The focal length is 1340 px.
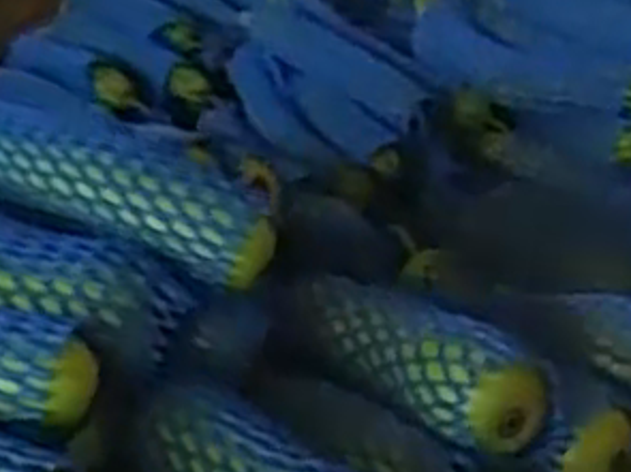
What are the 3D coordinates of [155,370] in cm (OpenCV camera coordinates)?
(-8.4, 7.1, 69.9)

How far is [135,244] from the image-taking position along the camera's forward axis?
742 mm

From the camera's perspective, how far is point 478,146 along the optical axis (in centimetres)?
127.1

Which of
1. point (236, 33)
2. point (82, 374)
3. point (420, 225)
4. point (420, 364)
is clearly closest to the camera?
point (82, 374)

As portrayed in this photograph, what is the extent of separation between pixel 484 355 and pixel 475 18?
0.640m

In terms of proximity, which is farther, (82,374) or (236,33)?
(236,33)

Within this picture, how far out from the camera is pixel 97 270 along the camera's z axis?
0.693 meters

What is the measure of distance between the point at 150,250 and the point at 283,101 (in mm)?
618

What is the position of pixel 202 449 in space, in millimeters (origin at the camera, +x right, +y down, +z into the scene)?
(-57, 108, 671)

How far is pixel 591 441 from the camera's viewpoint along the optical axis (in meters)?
0.772

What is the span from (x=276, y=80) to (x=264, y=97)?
22 millimetres

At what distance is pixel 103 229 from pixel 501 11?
0.676 meters

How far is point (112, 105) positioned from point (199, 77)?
9.5 centimetres

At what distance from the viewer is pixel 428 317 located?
772 millimetres

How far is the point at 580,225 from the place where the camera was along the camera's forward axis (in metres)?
1.254

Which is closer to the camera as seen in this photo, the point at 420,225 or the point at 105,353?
the point at 105,353

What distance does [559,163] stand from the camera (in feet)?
4.168

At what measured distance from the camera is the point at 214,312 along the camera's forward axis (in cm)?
77.6

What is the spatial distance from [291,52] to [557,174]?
29.7 cm

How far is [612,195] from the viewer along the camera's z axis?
1264mm

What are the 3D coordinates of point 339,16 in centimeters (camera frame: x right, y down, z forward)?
(2.5, -23.0, 142.0)

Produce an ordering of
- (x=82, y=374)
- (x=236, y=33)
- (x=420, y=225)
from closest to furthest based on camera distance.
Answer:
(x=82, y=374)
(x=420, y=225)
(x=236, y=33)
